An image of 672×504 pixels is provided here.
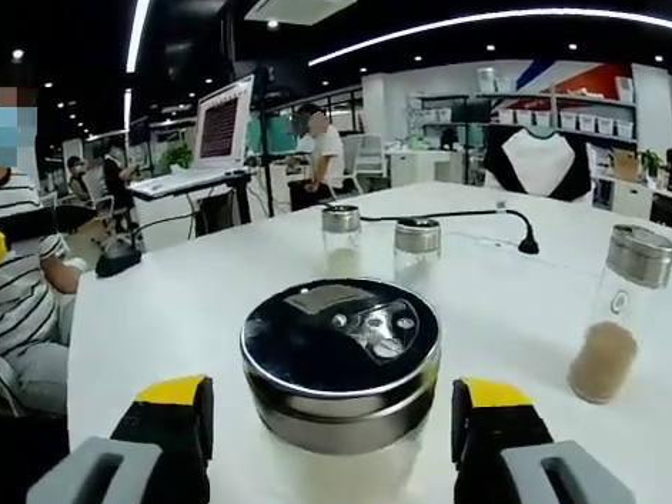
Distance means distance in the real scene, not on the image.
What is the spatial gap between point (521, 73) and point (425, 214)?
5244 millimetres

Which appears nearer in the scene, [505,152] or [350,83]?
[505,152]

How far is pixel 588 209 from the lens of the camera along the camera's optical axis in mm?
675

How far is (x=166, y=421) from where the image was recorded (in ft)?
0.23

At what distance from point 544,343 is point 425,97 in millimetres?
6138

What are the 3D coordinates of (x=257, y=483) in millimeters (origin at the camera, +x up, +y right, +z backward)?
(-131, -44, -128)

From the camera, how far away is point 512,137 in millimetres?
1018

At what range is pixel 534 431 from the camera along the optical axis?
61 mm

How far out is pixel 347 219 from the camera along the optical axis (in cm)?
33.2

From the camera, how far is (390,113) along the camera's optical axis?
585.2 centimetres

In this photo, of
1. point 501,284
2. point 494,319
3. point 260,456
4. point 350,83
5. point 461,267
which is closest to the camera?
point 260,456

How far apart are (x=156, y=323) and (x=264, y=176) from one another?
6.175 feet

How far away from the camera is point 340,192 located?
2.54 m

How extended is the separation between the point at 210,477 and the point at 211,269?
33.3cm

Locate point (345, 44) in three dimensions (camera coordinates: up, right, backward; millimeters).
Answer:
(3259, 167, -3931)

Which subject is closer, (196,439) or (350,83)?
(196,439)

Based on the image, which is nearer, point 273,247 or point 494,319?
point 494,319

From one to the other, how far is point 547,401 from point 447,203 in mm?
666

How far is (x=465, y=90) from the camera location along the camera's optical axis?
4.61m

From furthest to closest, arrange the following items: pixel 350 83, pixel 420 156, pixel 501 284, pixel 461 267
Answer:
pixel 350 83
pixel 420 156
pixel 461 267
pixel 501 284

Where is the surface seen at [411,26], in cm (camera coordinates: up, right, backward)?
(302.3, 102.9, -311.4)

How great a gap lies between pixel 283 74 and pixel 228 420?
2.13 meters

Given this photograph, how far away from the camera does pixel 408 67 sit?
523.5 cm
